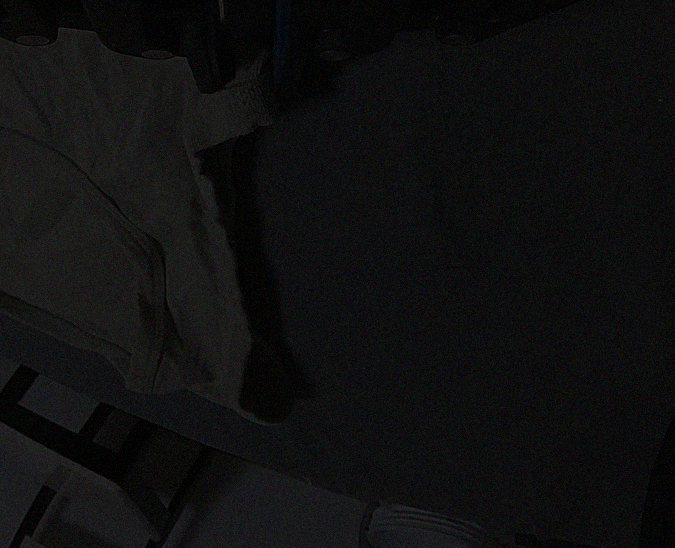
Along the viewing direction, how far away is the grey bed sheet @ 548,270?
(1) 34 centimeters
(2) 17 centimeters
2
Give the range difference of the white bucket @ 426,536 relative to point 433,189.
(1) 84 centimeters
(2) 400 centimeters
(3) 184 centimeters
1
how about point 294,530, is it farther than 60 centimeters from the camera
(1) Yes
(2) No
1
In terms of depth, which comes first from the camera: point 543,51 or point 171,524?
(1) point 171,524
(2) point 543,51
2
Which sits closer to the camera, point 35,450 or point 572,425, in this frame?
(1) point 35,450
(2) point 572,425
2
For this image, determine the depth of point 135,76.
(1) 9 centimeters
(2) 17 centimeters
2
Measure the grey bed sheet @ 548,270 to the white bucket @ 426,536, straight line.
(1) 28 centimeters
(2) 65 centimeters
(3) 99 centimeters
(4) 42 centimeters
3
